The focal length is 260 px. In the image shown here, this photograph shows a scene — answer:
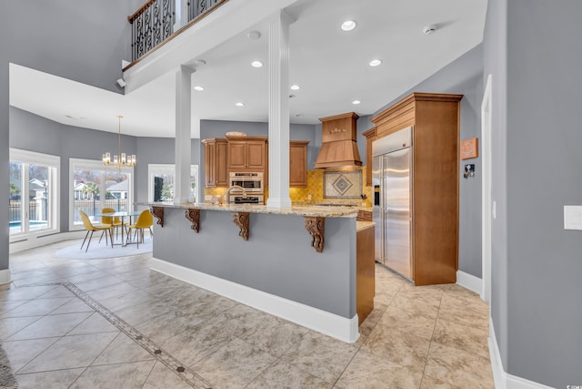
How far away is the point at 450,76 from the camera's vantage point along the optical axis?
3545 millimetres

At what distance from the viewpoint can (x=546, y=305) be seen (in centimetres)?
143

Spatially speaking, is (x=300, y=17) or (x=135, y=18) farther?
(x=135, y=18)

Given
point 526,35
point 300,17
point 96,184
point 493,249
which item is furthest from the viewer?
point 96,184

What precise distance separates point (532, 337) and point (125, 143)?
9.22 meters

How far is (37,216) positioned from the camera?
6.01 m

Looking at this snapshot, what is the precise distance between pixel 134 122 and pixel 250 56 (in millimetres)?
4567

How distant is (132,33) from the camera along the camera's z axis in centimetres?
488

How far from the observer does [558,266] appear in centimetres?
140

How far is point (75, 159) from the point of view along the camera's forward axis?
676cm

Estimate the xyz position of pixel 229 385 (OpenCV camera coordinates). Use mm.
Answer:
(-385, 1197, 1643)

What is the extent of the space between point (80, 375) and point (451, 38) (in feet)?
14.9

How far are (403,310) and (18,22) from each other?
20.2 feet

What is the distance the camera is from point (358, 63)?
3537mm

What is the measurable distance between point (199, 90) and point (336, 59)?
7.98ft

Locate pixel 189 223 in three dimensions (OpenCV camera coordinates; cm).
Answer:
(-136, 39, 351)

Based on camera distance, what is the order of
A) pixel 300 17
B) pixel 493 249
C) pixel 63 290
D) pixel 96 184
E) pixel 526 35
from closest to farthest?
pixel 526 35 < pixel 493 249 < pixel 300 17 < pixel 63 290 < pixel 96 184

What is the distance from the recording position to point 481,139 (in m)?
3.02

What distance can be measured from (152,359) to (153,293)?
138 cm

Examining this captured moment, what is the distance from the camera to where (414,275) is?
3342 mm

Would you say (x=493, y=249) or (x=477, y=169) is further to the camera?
(x=477, y=169)

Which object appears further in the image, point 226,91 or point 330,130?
point 330,130

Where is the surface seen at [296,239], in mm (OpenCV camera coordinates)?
(55, 418, 2457)
